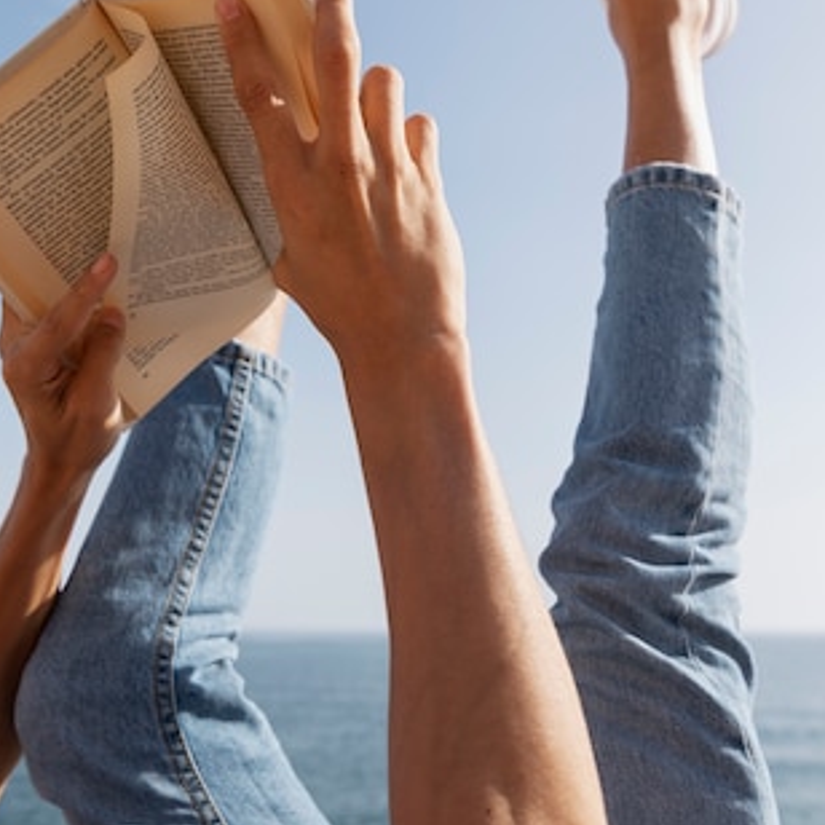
distance camera the open book at (124,162)
A rough figure will do. Don't use digits.
Answer: eighty-one centimetres
Which has the lower depth value, the surface at (609,582) or the surface at (124,510)?
Answer: the surface at (609,582)
Need the farther of the book page at (172,220) and the surface at (365,220) from the camera.
Answer: the book page at (172,220)
Estimate how far from the lens the surface at (164,70) is. A rough figure will do. Don't use digits.
Answer: seventy-eight centimetres
Length of the straight line joining the surface at (164,70) and the open book at (124,162)? A rough figure will do. Don't use digits.
Answer: five centimetres
